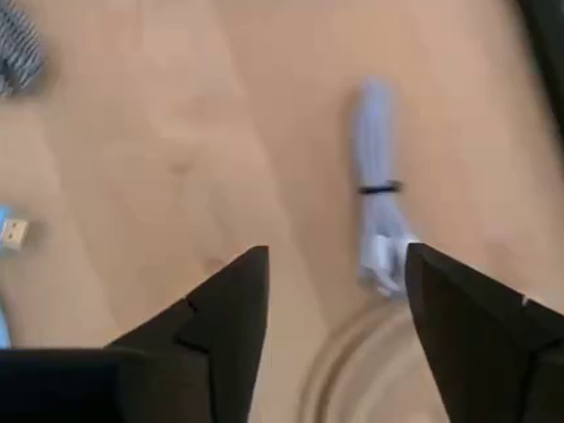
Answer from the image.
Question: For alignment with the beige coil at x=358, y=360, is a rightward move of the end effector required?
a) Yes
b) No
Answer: a

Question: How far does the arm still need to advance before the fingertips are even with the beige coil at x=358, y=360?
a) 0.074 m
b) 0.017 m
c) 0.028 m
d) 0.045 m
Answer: a

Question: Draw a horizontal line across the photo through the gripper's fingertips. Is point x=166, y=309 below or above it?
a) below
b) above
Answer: a

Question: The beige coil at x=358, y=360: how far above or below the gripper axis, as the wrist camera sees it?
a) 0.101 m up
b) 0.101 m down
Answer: b

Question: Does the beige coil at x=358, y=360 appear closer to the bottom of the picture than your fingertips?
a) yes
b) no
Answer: a

